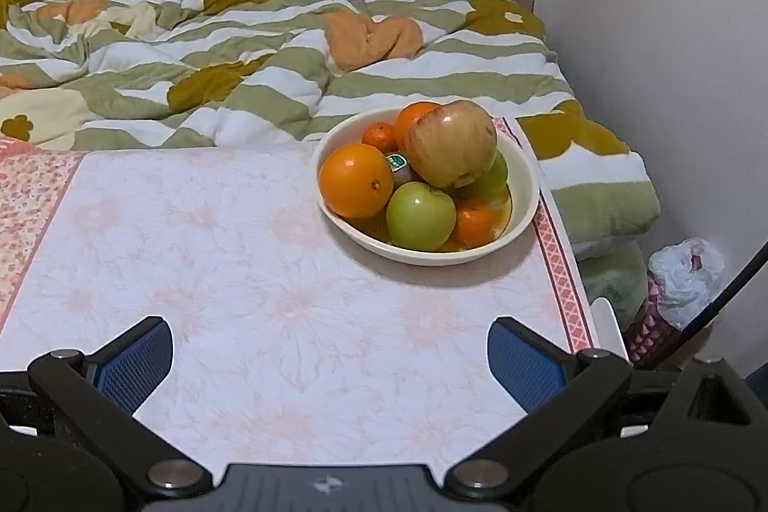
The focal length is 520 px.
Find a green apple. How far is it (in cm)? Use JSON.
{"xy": [420, 214], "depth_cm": 38.8}
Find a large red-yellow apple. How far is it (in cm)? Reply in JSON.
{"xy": [452, 144], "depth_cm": 37.9}
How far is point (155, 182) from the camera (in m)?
0.493
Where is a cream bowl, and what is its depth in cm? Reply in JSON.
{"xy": [522, 217], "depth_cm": 41.1}
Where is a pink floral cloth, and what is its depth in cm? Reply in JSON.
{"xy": [250, 273], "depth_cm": 41.1}
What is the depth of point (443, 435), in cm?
31.0
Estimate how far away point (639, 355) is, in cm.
74.6
